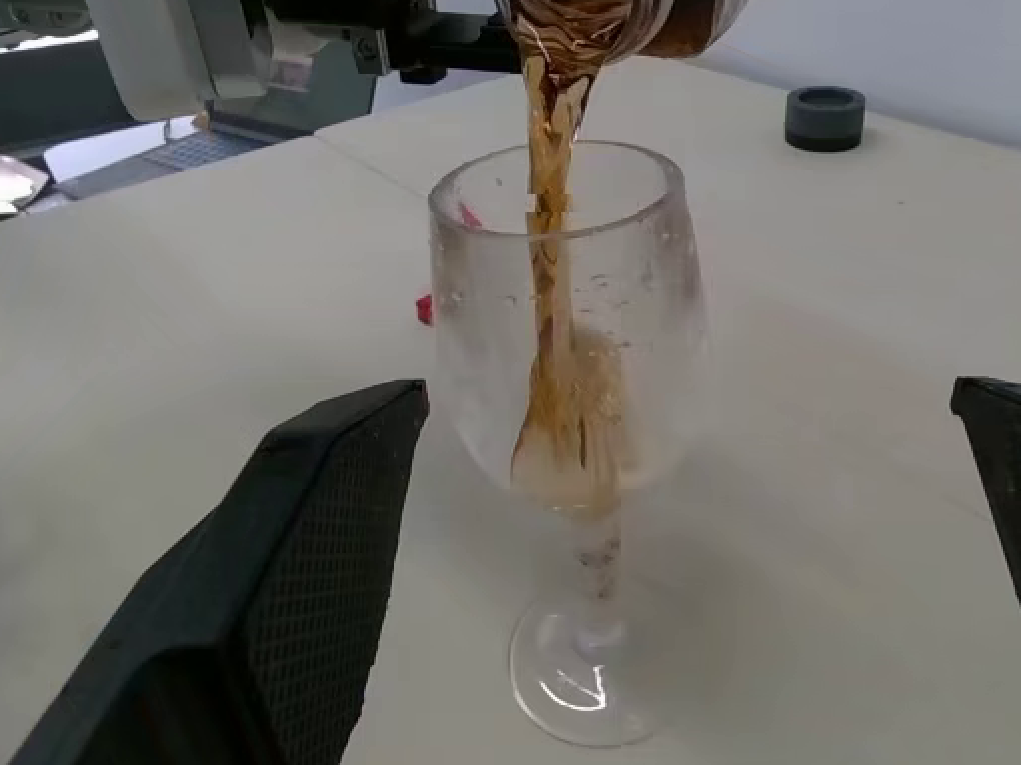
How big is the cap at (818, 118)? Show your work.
True span: about 6.3 cm
Edge pixels: (786, 118), (864, 118)
Span in pixels = 864 - 786 = 78 px
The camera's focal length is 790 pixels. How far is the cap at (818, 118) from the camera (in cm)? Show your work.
Depth = focal length * true span / span in pixels = 790 * 6.3 / 78 = 63.8 cm
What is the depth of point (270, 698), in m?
0.060
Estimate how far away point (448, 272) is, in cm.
17.7
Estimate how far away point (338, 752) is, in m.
0.070
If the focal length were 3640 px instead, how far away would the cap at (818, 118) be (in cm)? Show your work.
Depth = focal length * true span / span in pixels = 3640 * 6.3 / 78 = 294.0 cm
